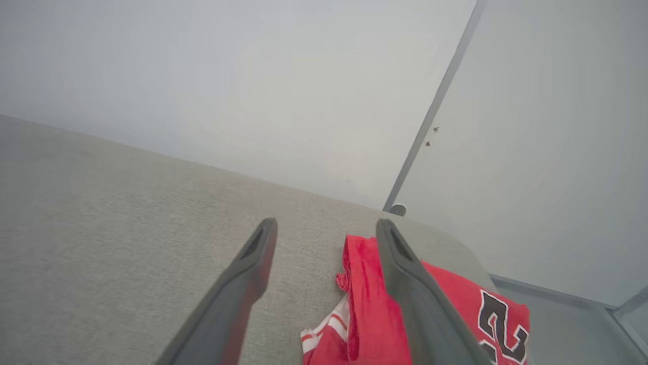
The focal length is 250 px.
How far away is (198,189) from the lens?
356 millimetres

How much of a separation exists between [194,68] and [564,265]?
1.162 metres

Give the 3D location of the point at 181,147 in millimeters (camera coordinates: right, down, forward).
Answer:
(-342, -128, 599)

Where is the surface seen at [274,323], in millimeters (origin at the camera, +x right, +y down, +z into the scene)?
(-44, 108, 219)

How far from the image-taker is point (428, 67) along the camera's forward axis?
48.2cm

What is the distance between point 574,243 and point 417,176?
21.42 inches

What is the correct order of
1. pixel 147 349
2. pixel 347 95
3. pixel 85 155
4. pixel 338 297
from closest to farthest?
pixel 147 349 → pixel 338 297 → pixel 85 155 → pixel 347 95

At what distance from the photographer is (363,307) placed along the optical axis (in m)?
0.211

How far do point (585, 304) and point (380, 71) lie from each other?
1107mm

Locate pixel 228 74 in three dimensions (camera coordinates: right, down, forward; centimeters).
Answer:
(-19.9, -26.0, 51.7)

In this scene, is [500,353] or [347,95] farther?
[347,95]

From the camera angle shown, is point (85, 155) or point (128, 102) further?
point (128, 102)

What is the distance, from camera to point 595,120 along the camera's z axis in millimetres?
552

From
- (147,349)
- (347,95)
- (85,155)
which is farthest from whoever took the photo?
(347,95)

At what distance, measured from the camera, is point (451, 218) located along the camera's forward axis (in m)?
0.698

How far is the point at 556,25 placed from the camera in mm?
471

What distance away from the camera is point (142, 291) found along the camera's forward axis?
0.698ft

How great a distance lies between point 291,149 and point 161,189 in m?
0.306

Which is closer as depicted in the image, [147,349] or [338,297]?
[147,349]

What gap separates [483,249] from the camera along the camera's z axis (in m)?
0.745

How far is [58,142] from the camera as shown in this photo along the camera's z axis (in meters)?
0.389

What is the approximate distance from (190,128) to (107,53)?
217 mm

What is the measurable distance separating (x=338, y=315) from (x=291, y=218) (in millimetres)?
159
